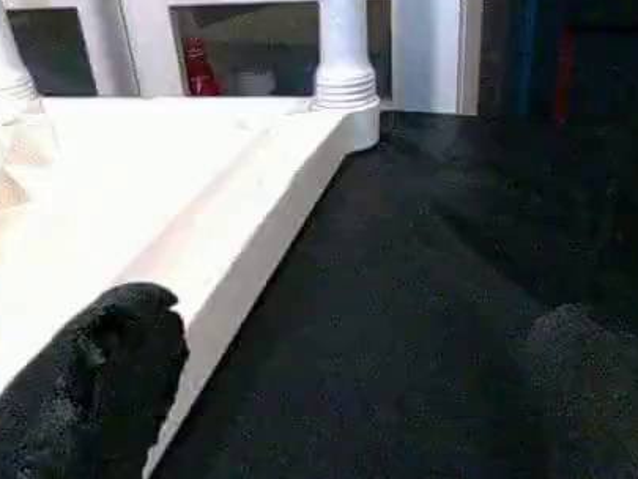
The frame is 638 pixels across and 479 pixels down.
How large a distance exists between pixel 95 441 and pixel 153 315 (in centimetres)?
1.9

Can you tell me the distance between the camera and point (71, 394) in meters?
0.06

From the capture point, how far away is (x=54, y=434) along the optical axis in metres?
0.06

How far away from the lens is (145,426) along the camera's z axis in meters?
0.07

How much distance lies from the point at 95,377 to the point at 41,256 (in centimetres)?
32.7

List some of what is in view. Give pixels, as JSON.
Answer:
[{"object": "ringed collar", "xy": [345, 87]}]

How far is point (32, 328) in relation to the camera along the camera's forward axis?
0.968ft

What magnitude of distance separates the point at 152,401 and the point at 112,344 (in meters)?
0.01

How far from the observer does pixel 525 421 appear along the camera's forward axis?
0.24m

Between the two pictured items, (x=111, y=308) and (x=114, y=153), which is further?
(x=114, y=153)

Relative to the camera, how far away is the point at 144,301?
76 millimetres

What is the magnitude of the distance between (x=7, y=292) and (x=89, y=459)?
0.984 feet

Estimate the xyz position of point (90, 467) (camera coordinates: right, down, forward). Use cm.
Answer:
(-2.3, 2.3, 6.1)

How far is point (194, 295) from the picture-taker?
282 millimetres

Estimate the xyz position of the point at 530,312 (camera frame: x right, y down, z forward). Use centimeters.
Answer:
(10.3, 3.7, 31.0)

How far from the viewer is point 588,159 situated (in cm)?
47.0
